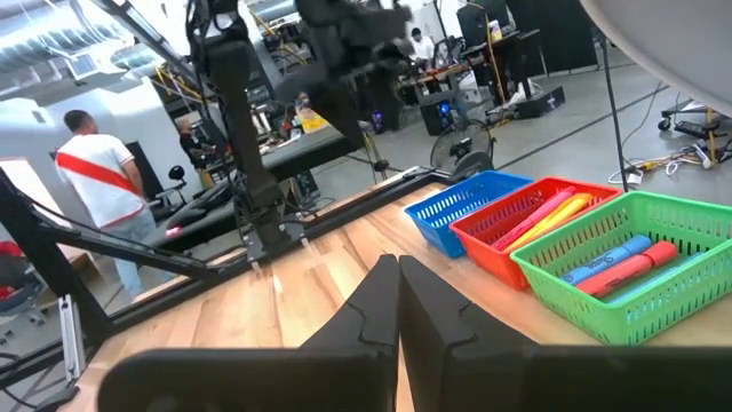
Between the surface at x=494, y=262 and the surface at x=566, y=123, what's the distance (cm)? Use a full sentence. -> Between the surface at x=494, y=262 and the surface at x=566, y=123, the distance is 401 centimeters.
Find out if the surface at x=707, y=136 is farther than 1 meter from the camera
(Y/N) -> Y.
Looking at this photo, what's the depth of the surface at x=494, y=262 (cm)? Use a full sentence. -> Along the camera's viewing axis, the surface at x=494, y=262 is 39 centimeters out.
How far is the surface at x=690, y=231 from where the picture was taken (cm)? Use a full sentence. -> The range from the camera to the surface at x=690, y=231 is 32 centimeters.
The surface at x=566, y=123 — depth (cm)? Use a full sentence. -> The surface at x=566, y=123 sits 377 centimeters from the camera.
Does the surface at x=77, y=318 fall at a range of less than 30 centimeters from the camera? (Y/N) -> N.
